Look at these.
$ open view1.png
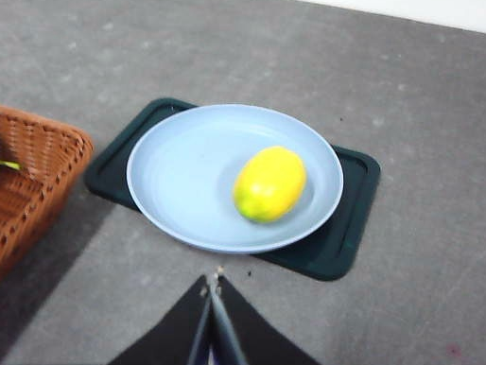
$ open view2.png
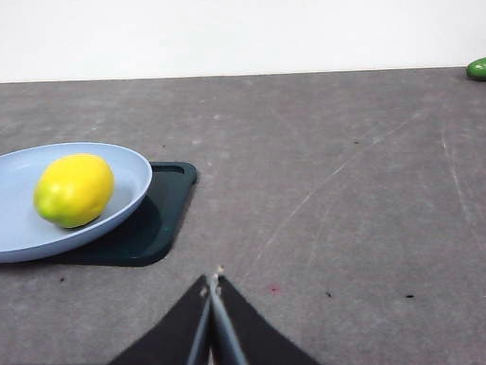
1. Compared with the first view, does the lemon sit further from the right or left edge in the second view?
Right
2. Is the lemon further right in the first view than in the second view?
Yes
